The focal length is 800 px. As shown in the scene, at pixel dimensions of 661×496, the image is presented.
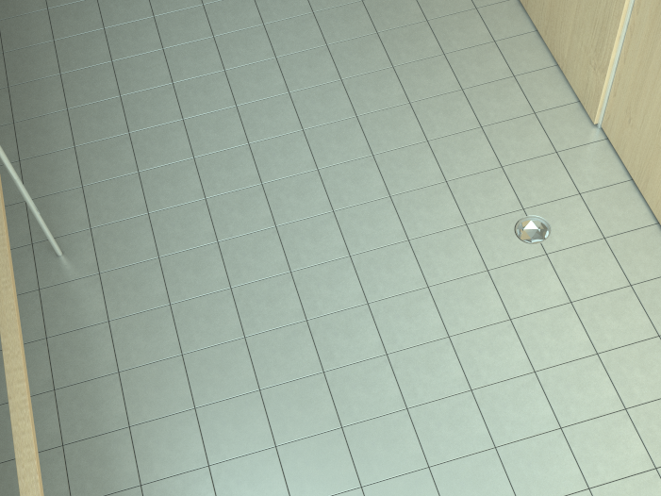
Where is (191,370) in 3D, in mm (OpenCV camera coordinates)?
(-687, 593, 3976)

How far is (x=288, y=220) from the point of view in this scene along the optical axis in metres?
4.55

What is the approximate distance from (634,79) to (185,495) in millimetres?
3032

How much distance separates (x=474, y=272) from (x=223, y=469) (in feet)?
5.39

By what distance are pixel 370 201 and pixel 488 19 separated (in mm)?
1616

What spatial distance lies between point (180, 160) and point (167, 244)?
61 cm

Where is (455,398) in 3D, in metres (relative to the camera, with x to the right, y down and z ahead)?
(0.59, 0.69, 3.74)

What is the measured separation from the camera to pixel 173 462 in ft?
12.0

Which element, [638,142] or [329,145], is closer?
[638,142]

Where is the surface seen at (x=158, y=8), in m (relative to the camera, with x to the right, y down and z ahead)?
(-1.09, -1.46, 5.79)

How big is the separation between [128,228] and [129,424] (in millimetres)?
1228

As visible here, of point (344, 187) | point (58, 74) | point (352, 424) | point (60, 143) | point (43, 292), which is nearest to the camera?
point (352, 424)

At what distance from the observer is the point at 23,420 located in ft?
9.43

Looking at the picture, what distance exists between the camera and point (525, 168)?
4652mm

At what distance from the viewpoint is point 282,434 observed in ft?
12.1

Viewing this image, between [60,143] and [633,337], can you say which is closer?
[633,337]

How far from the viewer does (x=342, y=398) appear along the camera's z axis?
380cm

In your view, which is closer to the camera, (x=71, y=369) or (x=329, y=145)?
(x=71, y=369)

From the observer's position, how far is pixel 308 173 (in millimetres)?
4760

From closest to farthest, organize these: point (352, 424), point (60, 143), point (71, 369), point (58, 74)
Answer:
point (352, 424) < point (71, 369) < point (60, 143) < point (58, 74)

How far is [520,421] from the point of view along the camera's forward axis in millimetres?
3636

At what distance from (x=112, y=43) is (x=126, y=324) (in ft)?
7.12

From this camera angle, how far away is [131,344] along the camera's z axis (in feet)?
13.5
